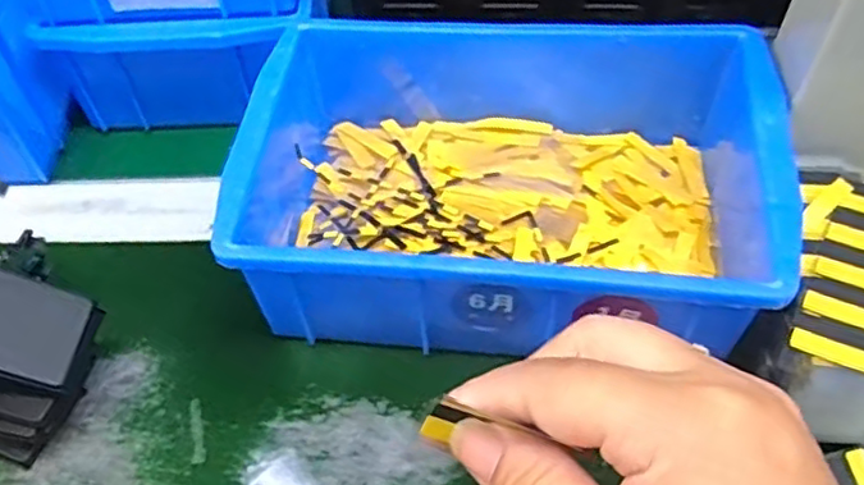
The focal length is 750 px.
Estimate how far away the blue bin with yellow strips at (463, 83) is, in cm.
30.5
